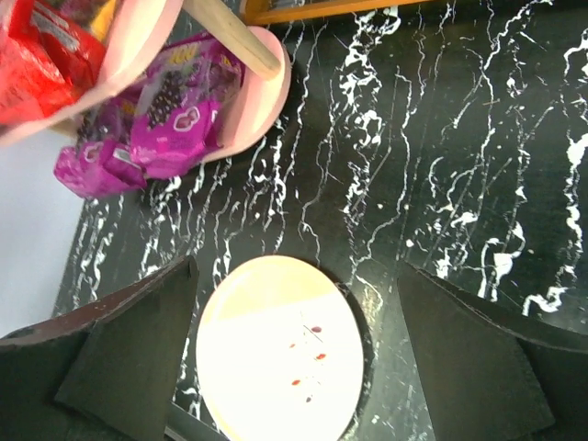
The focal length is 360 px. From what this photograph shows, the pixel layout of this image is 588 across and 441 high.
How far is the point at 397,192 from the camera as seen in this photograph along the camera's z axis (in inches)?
14.22

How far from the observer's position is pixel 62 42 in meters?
0.29

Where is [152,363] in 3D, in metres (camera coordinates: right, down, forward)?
(-0.043, 0.041, 0.107)

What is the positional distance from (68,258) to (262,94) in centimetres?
48.4

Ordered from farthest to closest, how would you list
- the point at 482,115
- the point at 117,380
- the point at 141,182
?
the point at 141,182, the point at 482,115, the point at 117,380

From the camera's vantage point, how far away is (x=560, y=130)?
0.30m

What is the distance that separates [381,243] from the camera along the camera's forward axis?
35.9 cm

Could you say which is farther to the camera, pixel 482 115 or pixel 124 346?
pixel 482 115

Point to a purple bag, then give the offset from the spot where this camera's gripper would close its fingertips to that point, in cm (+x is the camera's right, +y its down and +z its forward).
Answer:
(170,115), offset (-15.2, -15.1, 28.4)

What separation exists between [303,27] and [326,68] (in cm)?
8.1

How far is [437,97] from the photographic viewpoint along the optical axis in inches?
14.11

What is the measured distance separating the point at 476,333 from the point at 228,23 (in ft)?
1.22

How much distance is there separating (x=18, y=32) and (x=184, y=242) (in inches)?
11.62

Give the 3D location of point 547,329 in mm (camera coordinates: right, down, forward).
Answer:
(57, 24, 81)

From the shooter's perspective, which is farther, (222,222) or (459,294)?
(222,222)

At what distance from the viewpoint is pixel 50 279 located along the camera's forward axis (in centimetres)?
68.3

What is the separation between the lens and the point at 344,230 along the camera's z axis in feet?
1.25

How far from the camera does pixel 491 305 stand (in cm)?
9.7
